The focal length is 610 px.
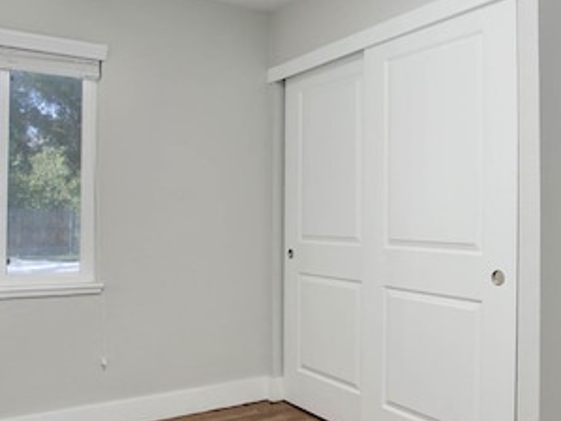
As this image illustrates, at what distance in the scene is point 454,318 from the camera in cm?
266

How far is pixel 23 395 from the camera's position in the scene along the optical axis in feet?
10.8

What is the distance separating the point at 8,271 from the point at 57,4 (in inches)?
57.3

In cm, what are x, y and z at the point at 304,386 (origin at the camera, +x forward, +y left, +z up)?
(378, -16, -108)

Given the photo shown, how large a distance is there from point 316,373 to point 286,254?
776mm

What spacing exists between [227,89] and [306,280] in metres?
1.31

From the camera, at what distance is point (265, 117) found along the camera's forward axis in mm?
4052

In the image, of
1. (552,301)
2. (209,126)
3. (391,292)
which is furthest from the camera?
(209,126)

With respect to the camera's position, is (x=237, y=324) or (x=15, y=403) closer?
(x=15, y=403)

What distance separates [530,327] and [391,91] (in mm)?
1326

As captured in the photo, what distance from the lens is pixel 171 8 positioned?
12.2ft

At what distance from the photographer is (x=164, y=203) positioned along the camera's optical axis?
369cm

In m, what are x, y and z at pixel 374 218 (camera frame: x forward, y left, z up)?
(3.15, -0.49, -0.04)

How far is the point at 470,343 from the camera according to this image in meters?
2.59

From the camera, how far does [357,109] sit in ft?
11.0

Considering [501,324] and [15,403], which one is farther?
[15,403]

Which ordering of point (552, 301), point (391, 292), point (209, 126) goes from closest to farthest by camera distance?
1. point (552, 301)
2. point (391, 292)
3. point (209, 126)

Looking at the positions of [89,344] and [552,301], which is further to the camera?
[89,344]

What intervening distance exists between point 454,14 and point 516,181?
2.66 feet

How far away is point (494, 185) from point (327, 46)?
4.75ft

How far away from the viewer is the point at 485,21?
8.26 ft

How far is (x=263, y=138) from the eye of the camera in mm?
4045

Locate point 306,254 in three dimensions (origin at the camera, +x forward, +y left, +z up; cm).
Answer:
(378, -17, -27)
